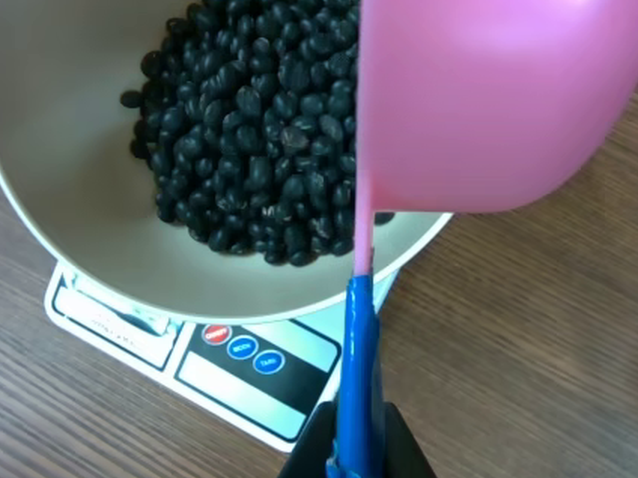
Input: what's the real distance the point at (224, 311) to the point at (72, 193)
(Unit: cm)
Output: ~7.6 centimeters
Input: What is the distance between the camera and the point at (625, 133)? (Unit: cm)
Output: Approximately 22.1 centimeters.
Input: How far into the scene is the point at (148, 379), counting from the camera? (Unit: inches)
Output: It's 10.3 inches away.
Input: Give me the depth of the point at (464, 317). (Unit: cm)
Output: Depth: 23.2 centimeters.
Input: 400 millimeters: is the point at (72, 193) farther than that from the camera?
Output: No
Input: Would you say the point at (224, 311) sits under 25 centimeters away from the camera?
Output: Yes
